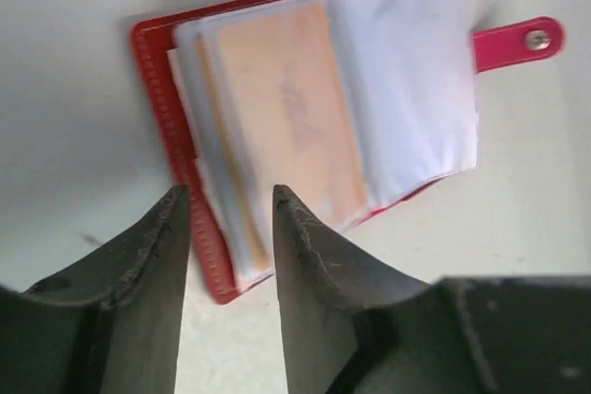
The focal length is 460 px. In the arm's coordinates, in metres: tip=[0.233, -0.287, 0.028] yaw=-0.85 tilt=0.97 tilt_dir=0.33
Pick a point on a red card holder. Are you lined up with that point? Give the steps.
Red card holder: at (525, 42)
Where the gripper would land, going straight down: (215, 192)
Offset right in the image ≈ 0.167 m
Offset up in the image ≈ 0.066 m
Image right, in the arm's axes = (cos(yaw), sin(yaw)) = (cos(-0.85), sin(-0.85)) = (0.660, -0.751)
Image up, in the arm's axes = (-sin(yaw), cos(yaw)) = (0.751, 0.660)
Move = offset right · image right + offset up · image up = 0.167 · (0.660, -0.751) + 0.066 · (0.751, 0.660) = (0.160, -0.082) m
Goal = tip + move = (0.233, -0.287) + (0.160, -0.082) = (0.393, -0.369) m
Distance to move = √(0.160² + (-0.082)²) = 0.180 m
Lined up (within 0.02 m)? 0.180 ≥ 0.02, so no
